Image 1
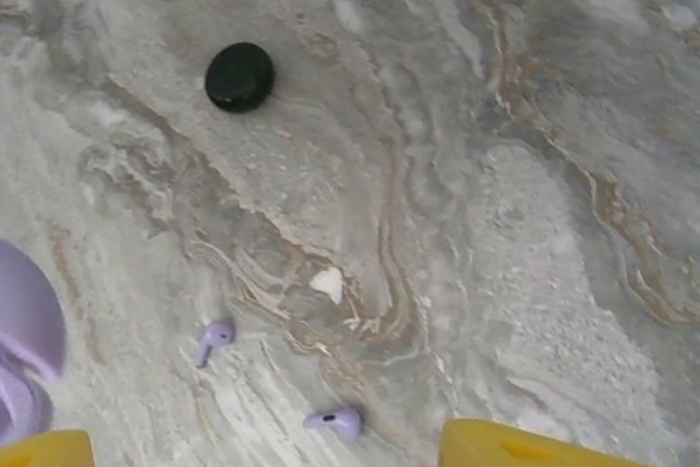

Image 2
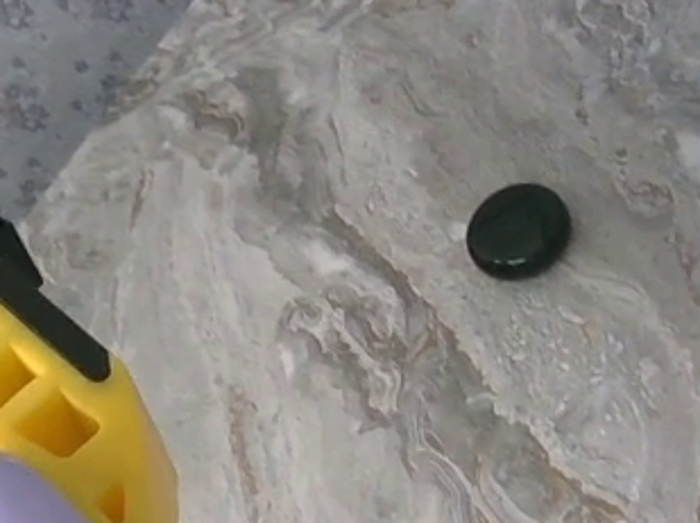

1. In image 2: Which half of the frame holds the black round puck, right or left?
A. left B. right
B. right
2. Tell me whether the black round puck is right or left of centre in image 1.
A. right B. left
B. left
